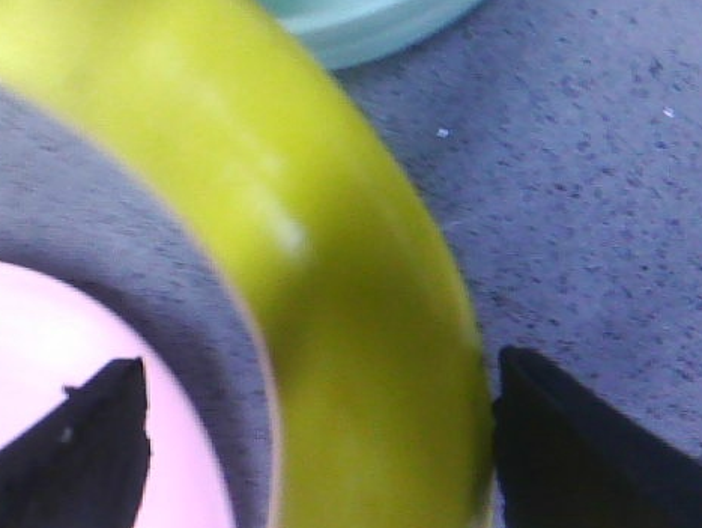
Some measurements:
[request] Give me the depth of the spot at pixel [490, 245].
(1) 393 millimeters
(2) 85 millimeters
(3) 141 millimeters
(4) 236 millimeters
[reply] 4
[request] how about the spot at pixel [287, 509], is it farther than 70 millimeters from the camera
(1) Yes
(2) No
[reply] 1
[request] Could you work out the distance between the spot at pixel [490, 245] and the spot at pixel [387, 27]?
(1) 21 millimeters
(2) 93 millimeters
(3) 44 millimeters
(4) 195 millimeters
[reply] 2
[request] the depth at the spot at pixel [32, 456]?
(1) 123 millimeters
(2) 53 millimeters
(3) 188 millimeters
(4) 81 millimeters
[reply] 4
